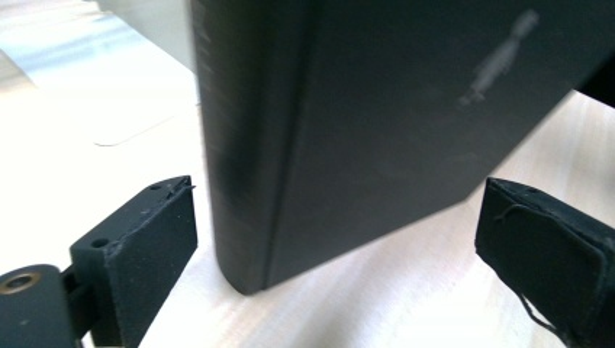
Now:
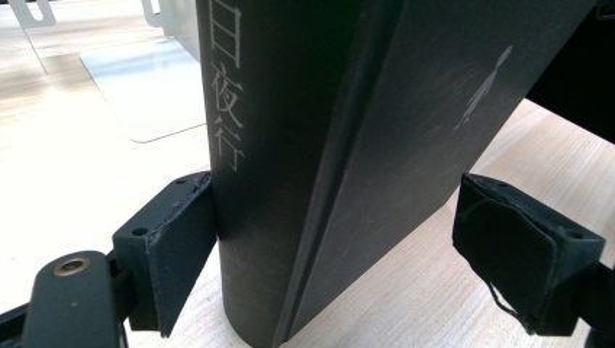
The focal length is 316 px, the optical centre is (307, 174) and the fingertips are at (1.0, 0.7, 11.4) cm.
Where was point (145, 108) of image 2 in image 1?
[102, 104]
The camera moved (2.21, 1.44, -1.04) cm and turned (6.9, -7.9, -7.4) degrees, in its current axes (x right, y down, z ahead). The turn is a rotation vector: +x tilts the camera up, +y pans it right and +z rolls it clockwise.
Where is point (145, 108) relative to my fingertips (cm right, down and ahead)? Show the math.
Same point in image 1: (102, 104)
Lens distortion: small
Without the rotation = (102, 104) rotated by (-6.9, 7.9, 7.4) degrees = (170, 126)
Shift in x = 170 - 145 = 25 px
Pixels from centre = 170 - 307 = -137 px
Depth = (focal length * move right - pixels from centre * move ahead) / shift = (316 * 2.21 - (-137) * (-1.04)) / 25 = (698.36 - 142.48) / 25 = 555.88 / 25 = 22.2 cm
Right of the camera = (x - centre x) * depth / focal length = (145 - 307) * 22.2 / 316 = -11.4 cm
Down from the camera = (y - centre y) * depth / focal length = (108 - 174) * 22.2 / 316 = -4.6 cm
Offset = (right, down, depth) - fingertips = (-11.4, -4.6, 22.2) - (1.0, 0.7, 11.4) = (-12.4, -5.3, 10.8) cm
Is that point where the fingertips would close? no
